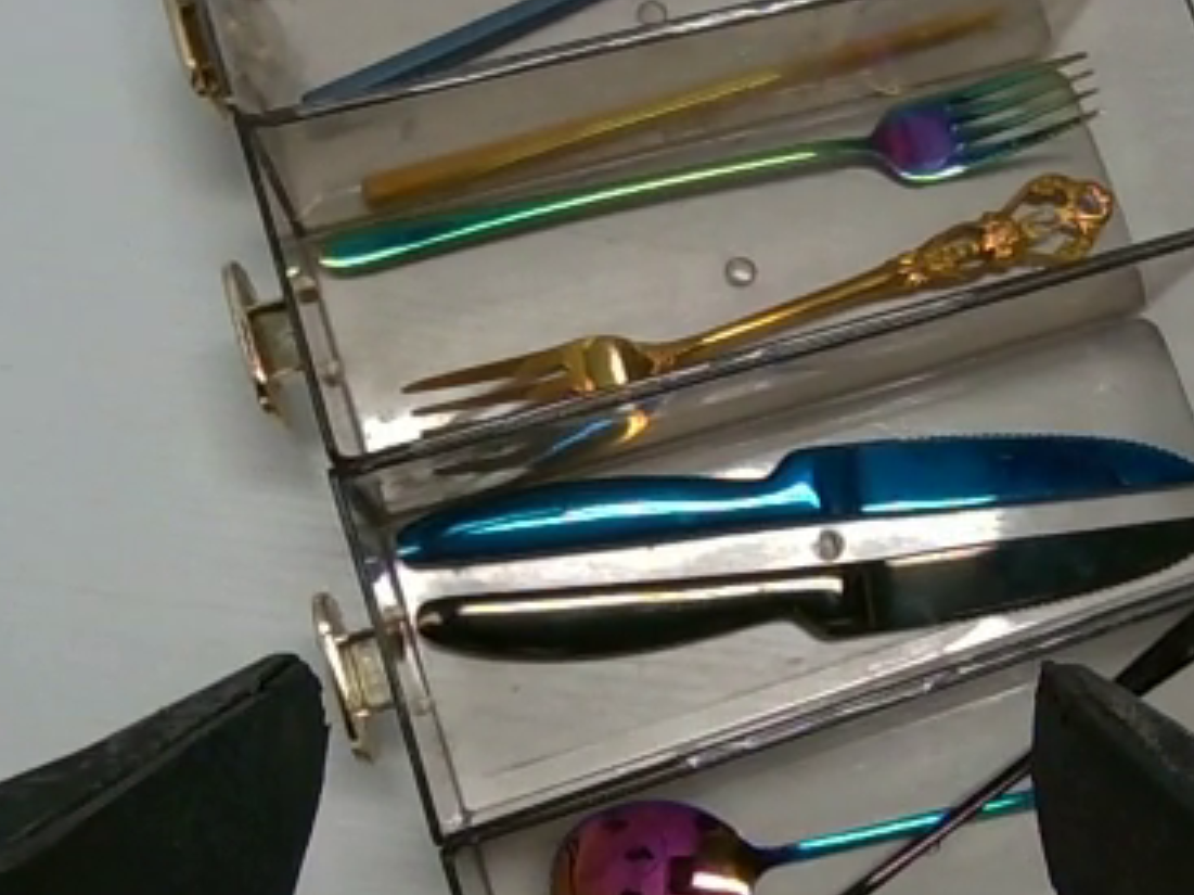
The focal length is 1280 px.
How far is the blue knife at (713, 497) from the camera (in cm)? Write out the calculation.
Real size ~ 20.5 cm
Endpoints: (402, 531), (1166, 450)
Size in pixels = sqrt((1166 - 402)**2 + (531 - 450)**2) = 768 px
Depth = focal length * real size / size in pixels = 1280 * 20.5 / 768 = 34.2 cm
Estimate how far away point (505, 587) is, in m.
0.321
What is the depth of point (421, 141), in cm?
32.5
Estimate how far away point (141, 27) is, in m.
0.337
